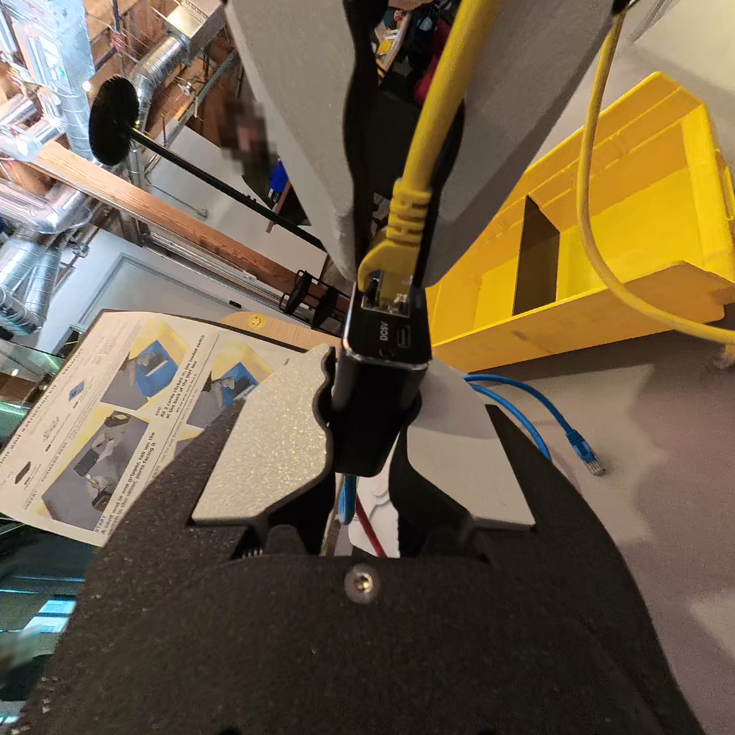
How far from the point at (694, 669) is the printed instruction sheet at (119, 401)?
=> 57.5 cm
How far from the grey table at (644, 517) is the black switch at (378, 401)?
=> 28.3 cm
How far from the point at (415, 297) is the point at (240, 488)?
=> 6.3 cm
